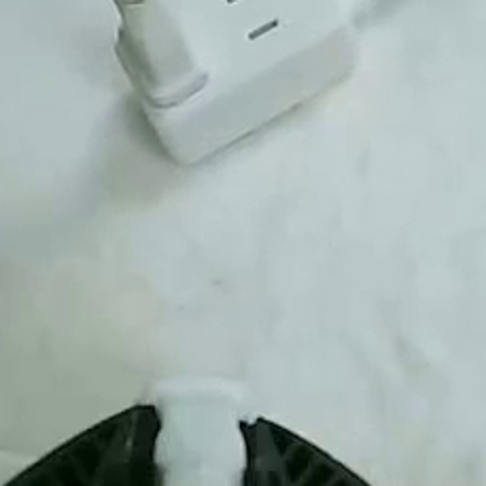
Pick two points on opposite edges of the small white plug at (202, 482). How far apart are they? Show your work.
Real size ~ 1.1 cm
Endpoints: (158, 482), (243, 482)
Apparent size = 243 - 158 = 85 px
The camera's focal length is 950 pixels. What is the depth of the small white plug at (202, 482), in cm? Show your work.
Depth = focal length * real size / apparent size = 950 * 1.1 / 85 = 12.3 cm
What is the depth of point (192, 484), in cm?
12.2
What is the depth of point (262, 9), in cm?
20.3
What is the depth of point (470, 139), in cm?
20.4
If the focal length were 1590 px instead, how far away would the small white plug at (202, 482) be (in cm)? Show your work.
Depth = focal length * real size / apparent size = 1590 * 1.1 / 85 = 20.6 cm
